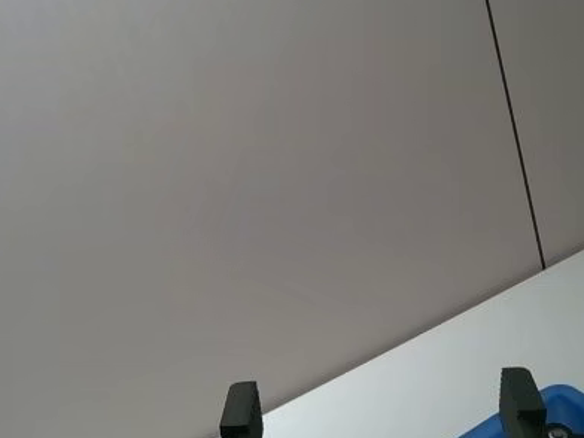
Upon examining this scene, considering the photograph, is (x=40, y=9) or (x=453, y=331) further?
(x=453, y=331)

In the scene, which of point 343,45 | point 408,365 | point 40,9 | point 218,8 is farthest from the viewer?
point 408,365

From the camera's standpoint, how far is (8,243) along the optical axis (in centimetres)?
50.5

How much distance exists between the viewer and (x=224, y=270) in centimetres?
56.4

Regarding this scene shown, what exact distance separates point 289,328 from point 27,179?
0.900 ft

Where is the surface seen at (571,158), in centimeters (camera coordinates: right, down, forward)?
(32.8, -7.1, 66.0)

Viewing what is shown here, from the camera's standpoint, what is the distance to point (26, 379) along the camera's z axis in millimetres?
531

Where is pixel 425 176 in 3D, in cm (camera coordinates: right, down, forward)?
(14.1, -4.5, 60.8)

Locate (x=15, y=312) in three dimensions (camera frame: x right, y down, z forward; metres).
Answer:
(-0.230, 0.078, 0.517)

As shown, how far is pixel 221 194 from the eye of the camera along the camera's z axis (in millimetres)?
548

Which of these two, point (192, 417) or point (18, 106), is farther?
point (192, 417)

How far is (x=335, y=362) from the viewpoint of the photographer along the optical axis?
62.0 cm

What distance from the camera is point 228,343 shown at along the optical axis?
58.0cm

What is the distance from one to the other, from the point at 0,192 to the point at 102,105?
0.107 metres

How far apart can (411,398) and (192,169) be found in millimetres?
290

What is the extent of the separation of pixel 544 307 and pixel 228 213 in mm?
340

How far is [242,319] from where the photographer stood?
57.9 centimetres

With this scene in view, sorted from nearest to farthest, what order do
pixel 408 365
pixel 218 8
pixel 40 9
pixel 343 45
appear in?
pixel 40 9
pixel 218 8
pixel 343 45
pixel 408 365

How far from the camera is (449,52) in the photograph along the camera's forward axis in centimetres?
58.7

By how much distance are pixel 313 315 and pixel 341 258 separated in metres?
0.064

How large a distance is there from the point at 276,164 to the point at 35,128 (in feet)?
0.673

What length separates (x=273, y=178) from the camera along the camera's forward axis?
1.837 feet
